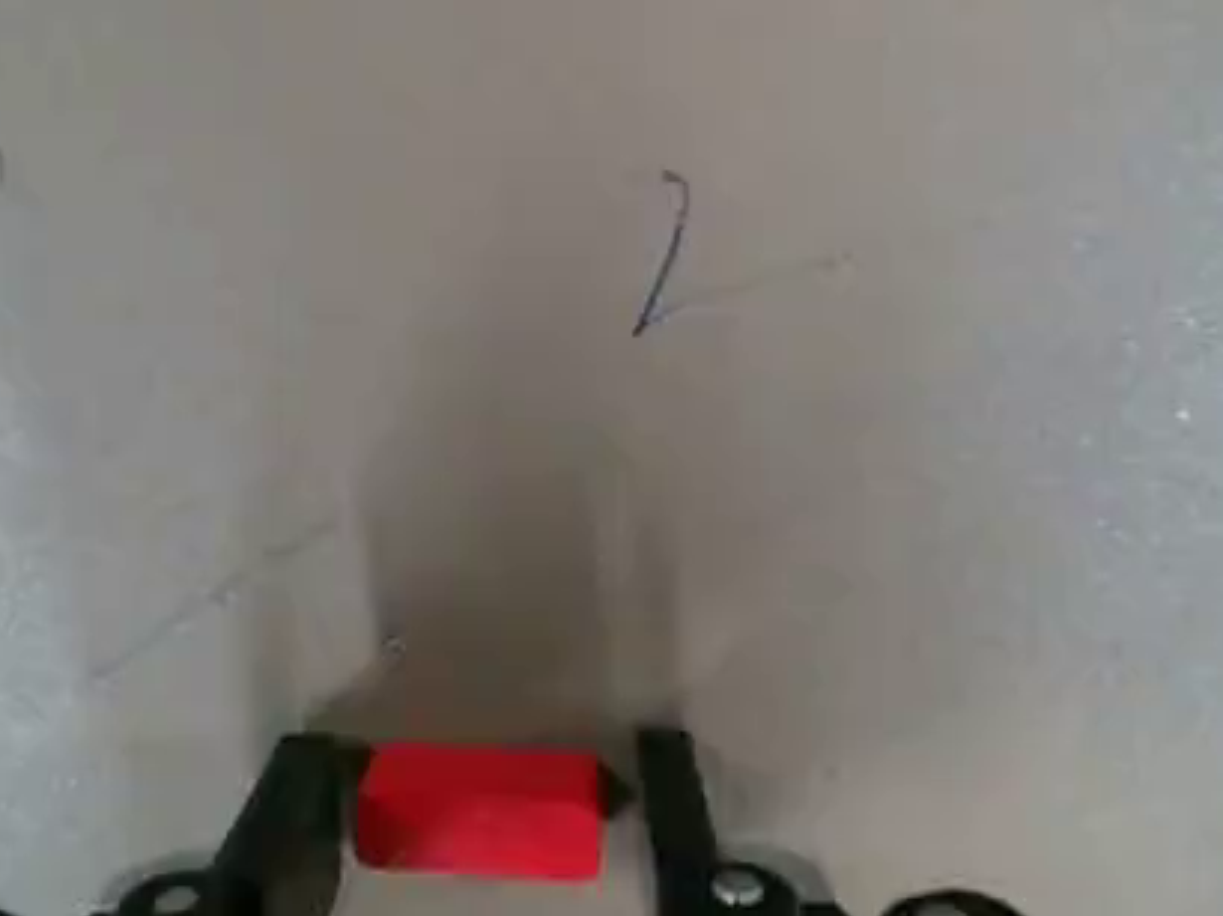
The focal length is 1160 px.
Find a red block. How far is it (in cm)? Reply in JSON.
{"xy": [499, 813], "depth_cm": 14.3}
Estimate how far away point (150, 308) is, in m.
0.145
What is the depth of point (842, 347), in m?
0.140
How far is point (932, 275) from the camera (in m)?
0.138
